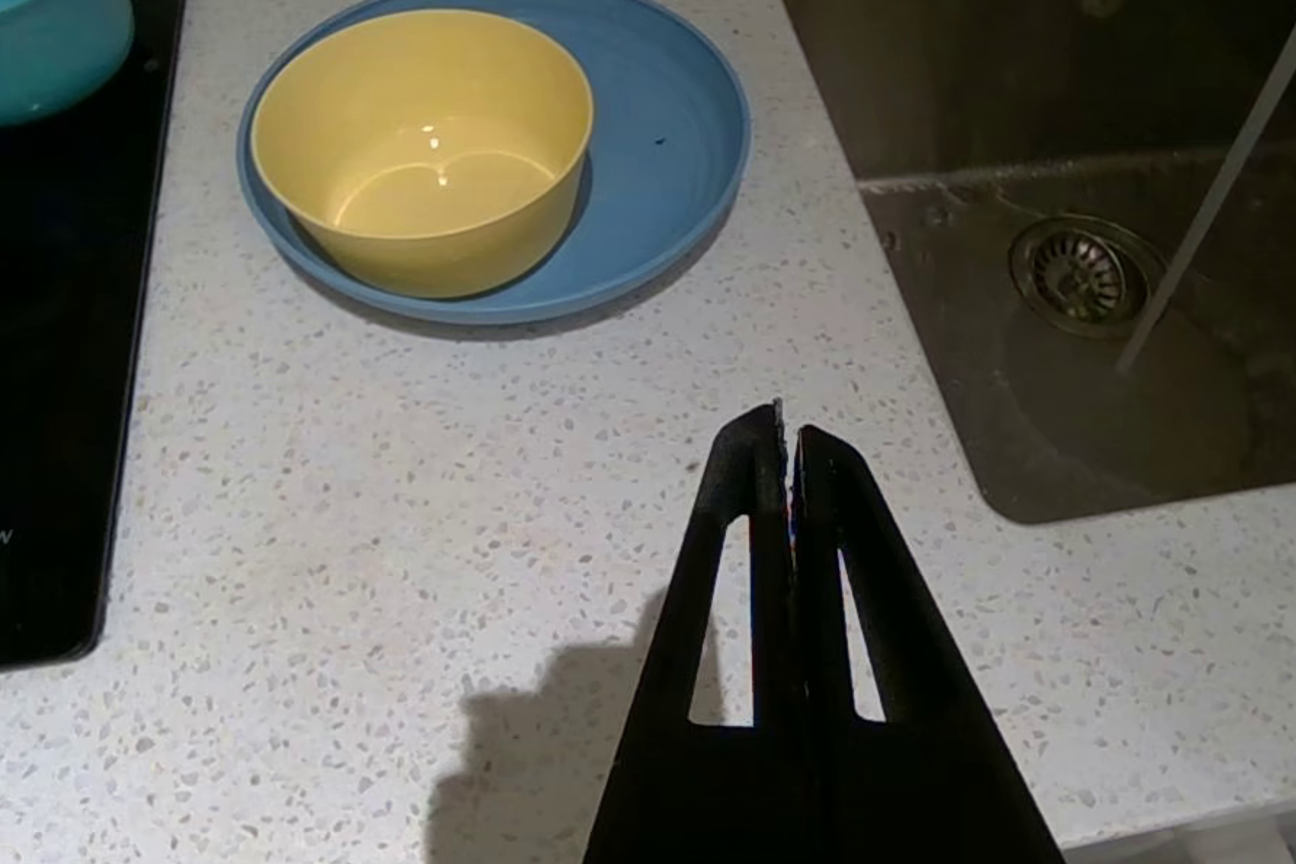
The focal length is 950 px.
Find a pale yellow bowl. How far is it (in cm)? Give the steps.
Position in the image: (424, 120)
Endpoints: (256, 112), (577, 182)
Span in pixels = sqrt((577 - 256)^2 + (182 - 112)^2) = 329 px
True span: about 12.1 cm
Depth = focal length * true span / span in pixels = 950 * 12.1 / 329 = 34.9 cm
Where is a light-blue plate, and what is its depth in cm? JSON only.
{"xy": [668, 149], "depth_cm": 38.1}
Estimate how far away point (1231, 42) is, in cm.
65.1
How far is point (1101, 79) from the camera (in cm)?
65.8
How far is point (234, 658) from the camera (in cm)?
27.8
